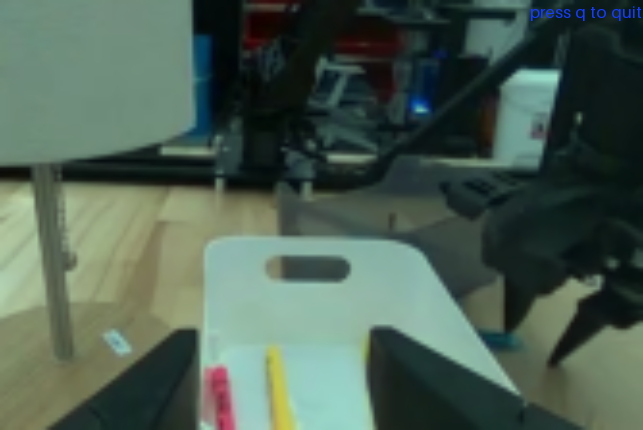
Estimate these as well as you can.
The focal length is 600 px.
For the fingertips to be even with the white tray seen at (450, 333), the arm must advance 19.4 cm.
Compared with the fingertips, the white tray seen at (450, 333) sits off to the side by 10.6 cm to the right.
